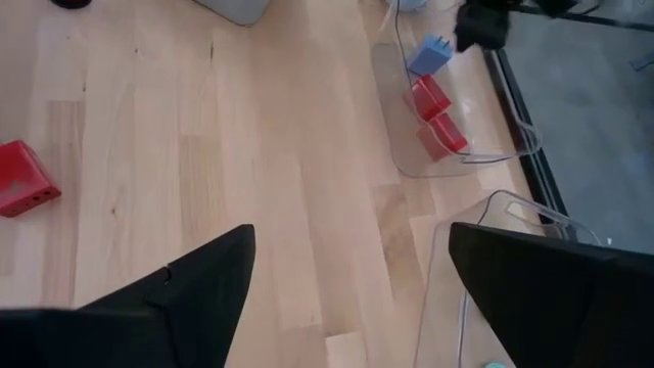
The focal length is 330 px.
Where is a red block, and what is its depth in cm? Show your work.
Location: (432, 102)
Edge pixels: (414, 84), (440, 112)
Size in the image = √((440 - 414)² + (112 - 84)²) = 38 px
Physical size ≈ 5.8 cm
Distance from the camera = focal length · physical size / size in the image = 330 · 5.8 / 38 = 50.4 cm
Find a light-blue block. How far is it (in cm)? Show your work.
Location: (432, 55)
Edge pixels: (418, 47), (442, 66)
Size in the image = √((442 - 418)² + (66 - 47)²) = 31 px
Physical size ≈ 4.7 cm
Distance from the camera = focal length · physical size / size in the image = 330 · 4.7 / 31 = 50.0 cm
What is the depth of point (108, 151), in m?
0.356
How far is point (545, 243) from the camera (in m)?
0.078
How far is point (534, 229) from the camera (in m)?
0.516
